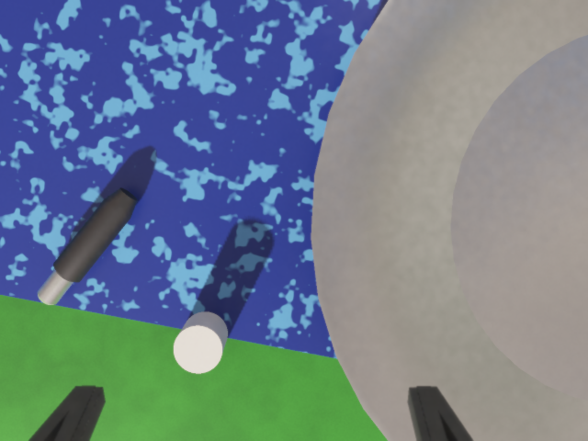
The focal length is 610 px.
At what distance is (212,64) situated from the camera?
0.236 metres

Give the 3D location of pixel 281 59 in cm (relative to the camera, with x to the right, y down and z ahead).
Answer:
(-0.5, -6.2, 23.6)

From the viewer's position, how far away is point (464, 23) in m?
0.223

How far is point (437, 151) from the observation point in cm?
23.3

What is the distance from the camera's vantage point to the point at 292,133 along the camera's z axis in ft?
0.783

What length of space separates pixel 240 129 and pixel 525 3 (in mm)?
115

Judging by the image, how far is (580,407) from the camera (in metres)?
0.246

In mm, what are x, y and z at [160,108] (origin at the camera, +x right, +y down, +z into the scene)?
(-52, -43, 237)

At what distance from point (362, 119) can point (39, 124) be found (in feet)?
0.406

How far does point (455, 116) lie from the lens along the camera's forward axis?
232 mm

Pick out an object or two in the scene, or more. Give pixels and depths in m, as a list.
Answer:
- cap [200, 343]: 0.225 m
- plug [88, 244]: 0.230 m
- plate [509, 218]: 0.239 m

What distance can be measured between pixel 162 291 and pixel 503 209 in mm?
138

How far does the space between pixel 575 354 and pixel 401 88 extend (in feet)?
0.414

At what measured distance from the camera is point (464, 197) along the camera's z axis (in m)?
0.238

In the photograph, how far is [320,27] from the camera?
9.24 inches
